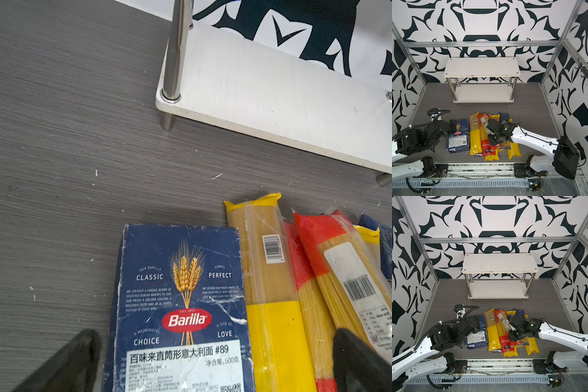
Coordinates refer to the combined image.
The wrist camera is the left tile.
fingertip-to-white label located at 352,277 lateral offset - Right by 17 centimeters
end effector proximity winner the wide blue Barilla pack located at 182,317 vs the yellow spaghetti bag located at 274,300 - The wide blue Barilla pack
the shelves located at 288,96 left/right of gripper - Right
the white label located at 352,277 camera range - 29 centimeters
